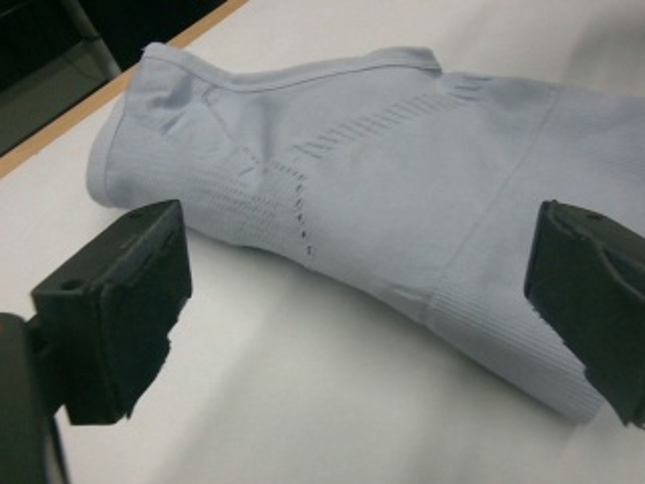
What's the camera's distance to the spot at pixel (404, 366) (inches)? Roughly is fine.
approx. 7 in

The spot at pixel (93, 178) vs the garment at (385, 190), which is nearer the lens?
the garment at (385, 190)

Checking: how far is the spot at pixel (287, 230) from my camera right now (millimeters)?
approx. 181 mm

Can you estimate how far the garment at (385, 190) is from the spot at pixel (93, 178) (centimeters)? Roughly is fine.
approx. 17 cm

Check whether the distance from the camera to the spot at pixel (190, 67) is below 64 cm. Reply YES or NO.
YES

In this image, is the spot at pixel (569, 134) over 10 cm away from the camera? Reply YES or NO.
YES

